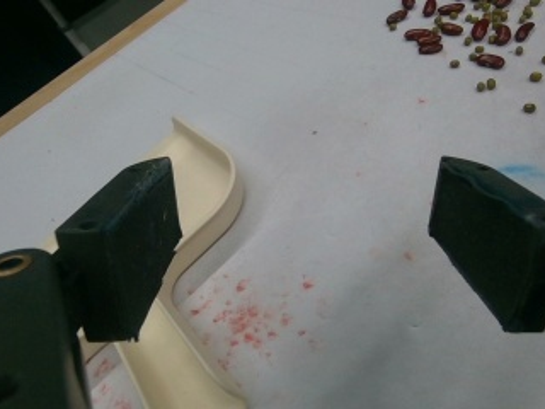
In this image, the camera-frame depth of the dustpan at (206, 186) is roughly 22.1 cm.
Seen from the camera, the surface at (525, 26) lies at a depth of 21.1 cm.
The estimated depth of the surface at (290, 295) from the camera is 16.5 cm.
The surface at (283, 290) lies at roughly 16.8 cm from the camera.
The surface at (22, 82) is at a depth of 150.0 cm.
